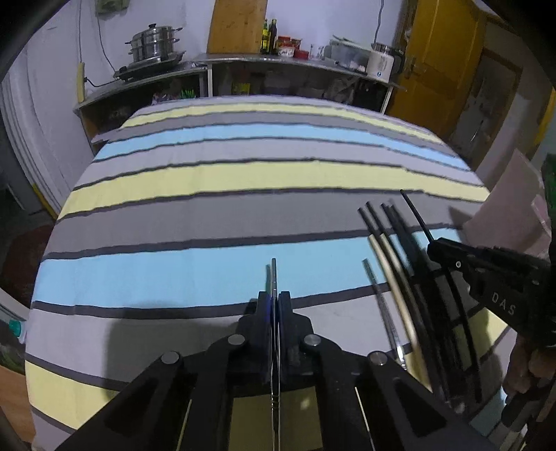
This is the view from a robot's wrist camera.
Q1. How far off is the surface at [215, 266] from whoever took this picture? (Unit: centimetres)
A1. Around 14.3cm

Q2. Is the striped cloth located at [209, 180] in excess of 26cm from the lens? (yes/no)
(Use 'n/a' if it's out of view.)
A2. No

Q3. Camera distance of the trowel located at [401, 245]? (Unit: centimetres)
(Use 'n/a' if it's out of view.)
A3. n/a

